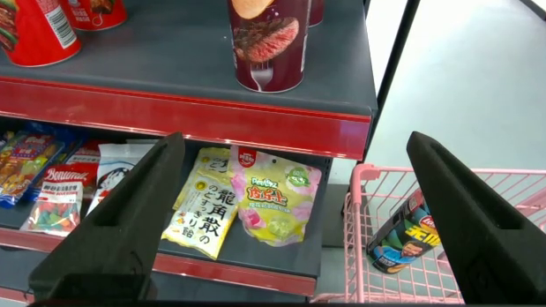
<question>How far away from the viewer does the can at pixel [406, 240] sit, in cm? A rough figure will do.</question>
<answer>41 cm</answer>
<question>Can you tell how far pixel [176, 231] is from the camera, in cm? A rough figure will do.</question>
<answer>60 cm</answer>
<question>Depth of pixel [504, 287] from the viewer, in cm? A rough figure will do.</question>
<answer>7 cm</answer>
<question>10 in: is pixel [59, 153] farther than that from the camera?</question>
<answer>yes</answer>
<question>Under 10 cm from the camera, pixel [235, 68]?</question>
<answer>no</answer>
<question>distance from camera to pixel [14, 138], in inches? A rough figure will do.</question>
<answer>30 in</answer>
